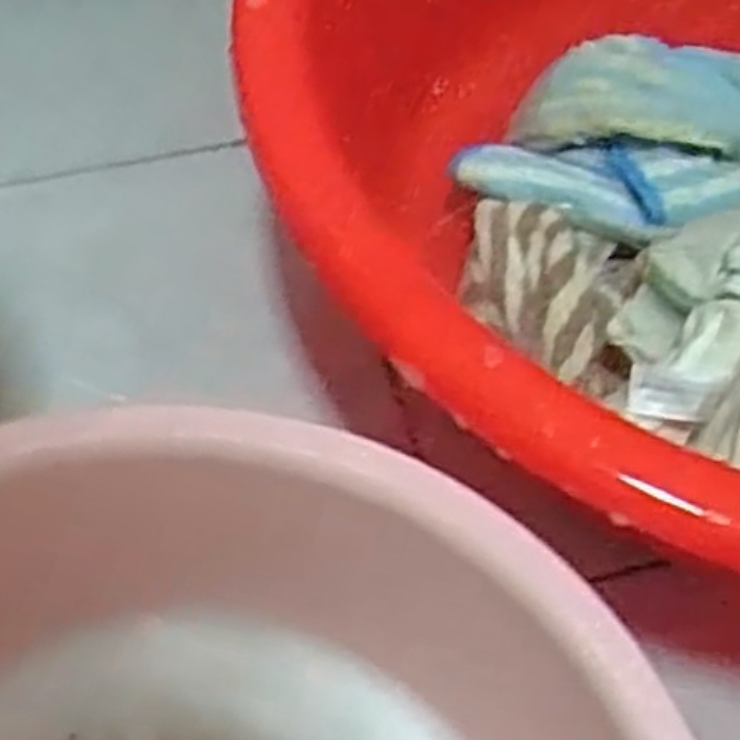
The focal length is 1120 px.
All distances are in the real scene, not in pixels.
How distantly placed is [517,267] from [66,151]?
27.7 centimetres

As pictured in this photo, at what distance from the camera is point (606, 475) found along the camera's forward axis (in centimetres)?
33.8

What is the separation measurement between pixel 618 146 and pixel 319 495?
0.26 metres

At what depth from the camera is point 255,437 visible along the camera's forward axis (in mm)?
372

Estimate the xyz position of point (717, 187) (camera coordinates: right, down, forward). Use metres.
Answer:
(0.163, -0.086, 0.522)

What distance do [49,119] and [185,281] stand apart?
0.13 m

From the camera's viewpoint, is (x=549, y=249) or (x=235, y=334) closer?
(x=549, y=249)

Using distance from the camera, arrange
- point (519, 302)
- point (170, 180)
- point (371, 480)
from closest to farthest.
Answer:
point (371, 480)
point (519, 302)
point (170, 180)

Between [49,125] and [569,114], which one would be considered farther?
[49,125]

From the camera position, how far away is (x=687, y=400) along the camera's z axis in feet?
1.31

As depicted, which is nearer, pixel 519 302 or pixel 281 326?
pixel 519 302

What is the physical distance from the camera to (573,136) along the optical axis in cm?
54.8

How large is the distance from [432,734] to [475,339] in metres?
0.16

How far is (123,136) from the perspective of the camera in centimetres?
62.6

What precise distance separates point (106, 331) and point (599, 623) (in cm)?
31.3

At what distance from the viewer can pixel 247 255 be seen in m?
0.59

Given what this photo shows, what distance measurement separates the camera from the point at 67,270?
0.58 metres

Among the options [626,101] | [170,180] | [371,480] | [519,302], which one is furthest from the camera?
[170,180]

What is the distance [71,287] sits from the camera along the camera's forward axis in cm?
57.2

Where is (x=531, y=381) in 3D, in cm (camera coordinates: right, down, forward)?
(5.1, 0.4, 35.3)

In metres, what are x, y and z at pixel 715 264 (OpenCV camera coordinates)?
(0.133, -0.041, 0.426)

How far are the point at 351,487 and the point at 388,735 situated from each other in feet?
0.37

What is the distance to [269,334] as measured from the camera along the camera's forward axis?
564 mm
